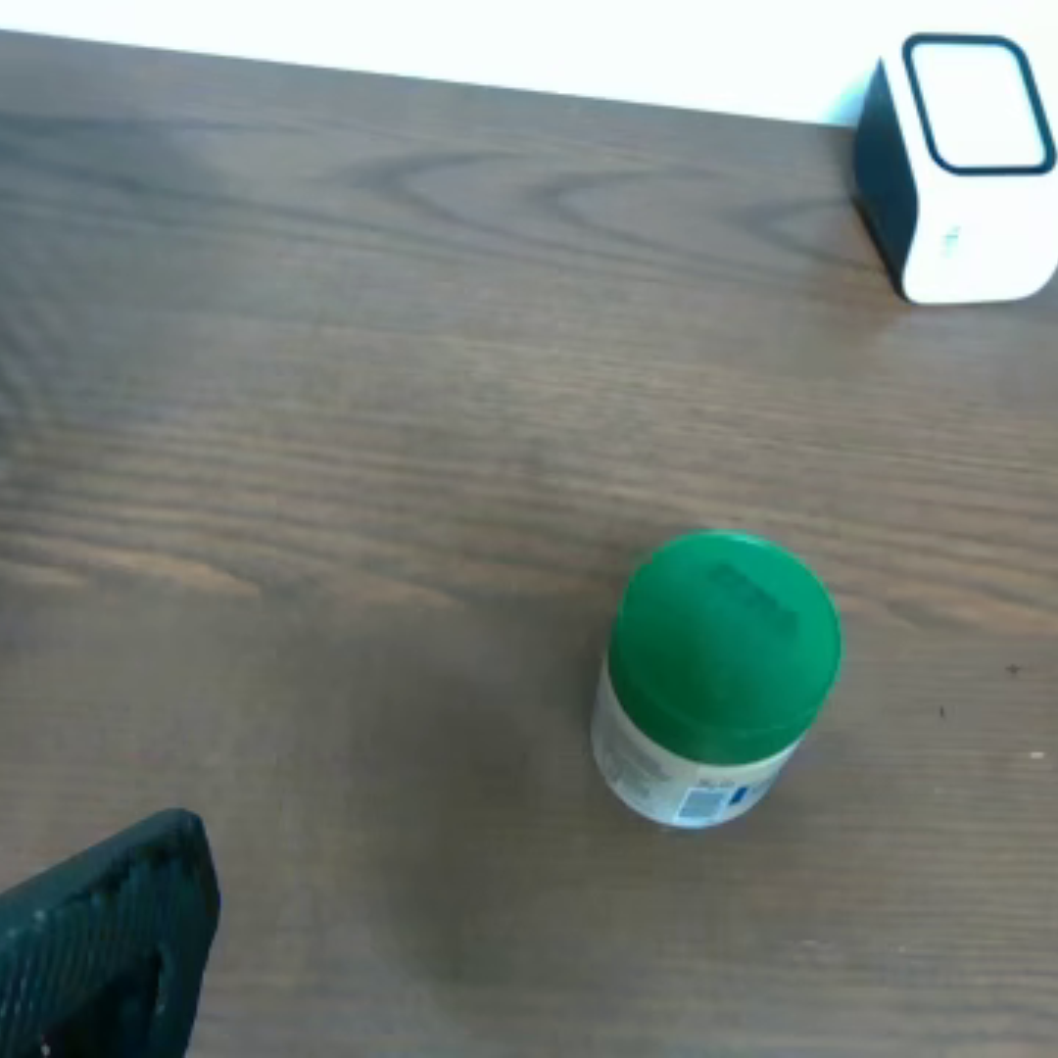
Width across the green-lidded jar at (721, 665), please.
A) 9 cm
B) 6 cm
C) 4 cm
B
I'd like the real length of the green-lidded jar at (721, 665), please.
A) 5 cm
B) 10 cm
C) 2 cm
B
What depth does the camera see the green-lidded jar at (721, 665) at?
A) 27 cm
B) 15 cm
C) 80 cm
D) 46 cm
A
